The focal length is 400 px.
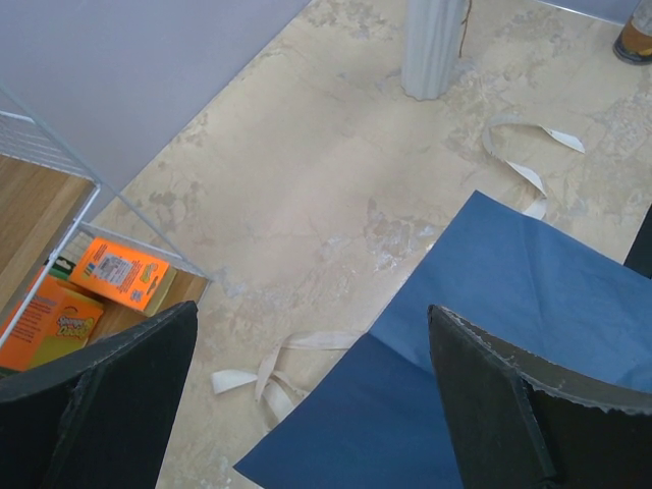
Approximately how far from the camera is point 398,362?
45.1 centimetres

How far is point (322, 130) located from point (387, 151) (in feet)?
0.385

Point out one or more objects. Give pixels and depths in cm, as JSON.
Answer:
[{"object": "blue paper", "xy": [489, 307], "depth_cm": 51.1}]

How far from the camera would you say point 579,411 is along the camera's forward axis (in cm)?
6.0

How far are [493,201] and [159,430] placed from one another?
0.553 metres

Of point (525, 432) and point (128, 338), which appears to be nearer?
point (525, 432)

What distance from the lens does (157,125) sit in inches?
25.99

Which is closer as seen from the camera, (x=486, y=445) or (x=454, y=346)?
(x=486, y=445)

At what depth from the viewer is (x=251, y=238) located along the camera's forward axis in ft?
1.953

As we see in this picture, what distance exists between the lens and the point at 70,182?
1.143 feet

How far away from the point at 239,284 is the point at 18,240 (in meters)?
0.278

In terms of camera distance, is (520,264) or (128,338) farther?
(520,264)

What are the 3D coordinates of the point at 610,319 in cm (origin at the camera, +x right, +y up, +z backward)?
(34.4, -8.9, -48.6)

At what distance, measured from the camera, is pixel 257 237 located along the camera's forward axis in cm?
59.5

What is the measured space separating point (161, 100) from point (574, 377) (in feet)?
2.308

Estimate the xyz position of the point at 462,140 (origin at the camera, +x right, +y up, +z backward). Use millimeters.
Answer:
(205, 170, -627)

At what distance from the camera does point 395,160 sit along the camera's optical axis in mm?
625

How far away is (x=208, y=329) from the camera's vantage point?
54.3cm
